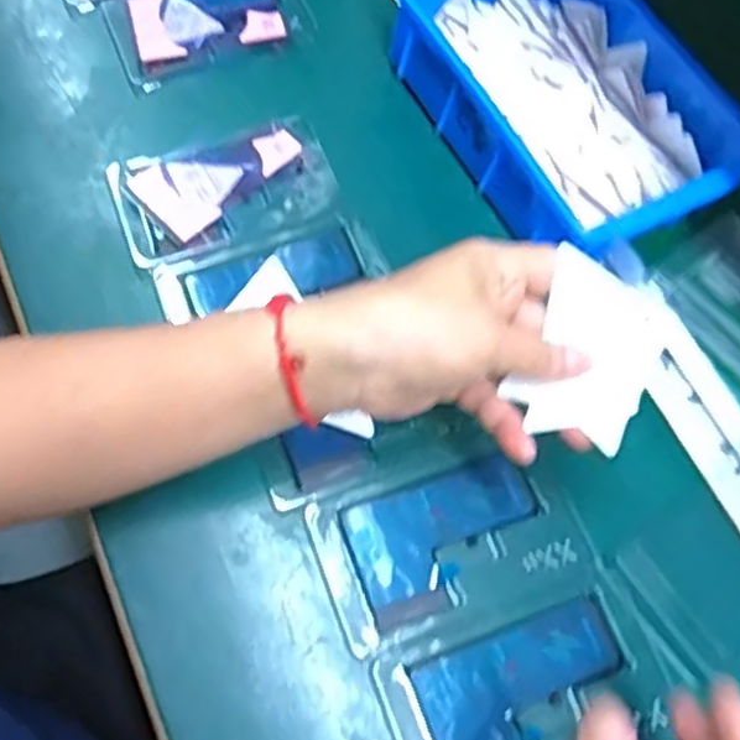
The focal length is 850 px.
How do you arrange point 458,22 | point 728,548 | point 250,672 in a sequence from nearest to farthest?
point 250,672, point 728,548, point 458,22

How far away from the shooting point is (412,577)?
1.406 feet

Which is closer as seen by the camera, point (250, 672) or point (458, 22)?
point (250, 672)

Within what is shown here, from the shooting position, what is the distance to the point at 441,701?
1.353ft

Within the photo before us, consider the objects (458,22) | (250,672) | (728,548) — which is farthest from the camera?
(458,22)

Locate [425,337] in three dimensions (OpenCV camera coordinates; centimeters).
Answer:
(2.2, -1.4, 34.8)

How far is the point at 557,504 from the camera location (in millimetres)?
442

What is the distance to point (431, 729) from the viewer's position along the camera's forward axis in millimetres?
408

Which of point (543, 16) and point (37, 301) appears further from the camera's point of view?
point (543, 16)

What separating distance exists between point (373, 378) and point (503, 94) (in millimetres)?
236

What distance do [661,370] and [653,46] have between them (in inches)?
7.79

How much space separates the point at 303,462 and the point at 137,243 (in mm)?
155

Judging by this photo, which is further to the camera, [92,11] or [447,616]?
[92,11]

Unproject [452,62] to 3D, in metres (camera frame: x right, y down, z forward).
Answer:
(0.047, -0.177, 0.480)

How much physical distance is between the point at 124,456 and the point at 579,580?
8.85 inches

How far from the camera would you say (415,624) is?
16.56 inches

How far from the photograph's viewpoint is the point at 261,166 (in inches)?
19.50

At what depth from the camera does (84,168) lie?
48.7 cm

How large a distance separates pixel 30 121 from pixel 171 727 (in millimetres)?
350

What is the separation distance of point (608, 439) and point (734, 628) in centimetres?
13.3

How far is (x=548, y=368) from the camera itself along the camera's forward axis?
37.2 centimetres

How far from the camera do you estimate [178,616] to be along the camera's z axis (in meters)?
0.42

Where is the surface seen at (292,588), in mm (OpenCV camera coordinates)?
(-39, 105, 424)
